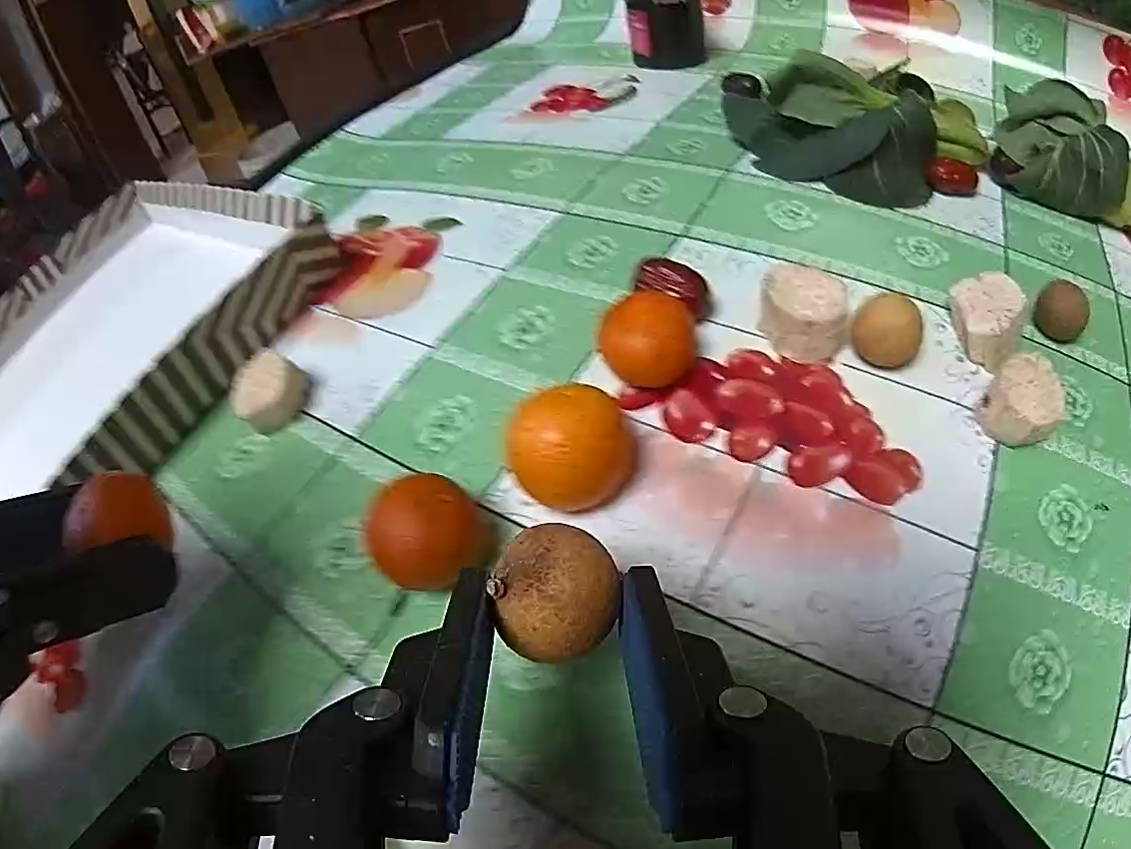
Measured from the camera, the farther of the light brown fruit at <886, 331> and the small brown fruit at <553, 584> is the light brown fruit.
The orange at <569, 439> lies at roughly 15.3 centimetres from the camera.
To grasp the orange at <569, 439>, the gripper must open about 3.2 centimetres.
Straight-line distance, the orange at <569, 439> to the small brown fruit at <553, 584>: 4.9 centimetres.
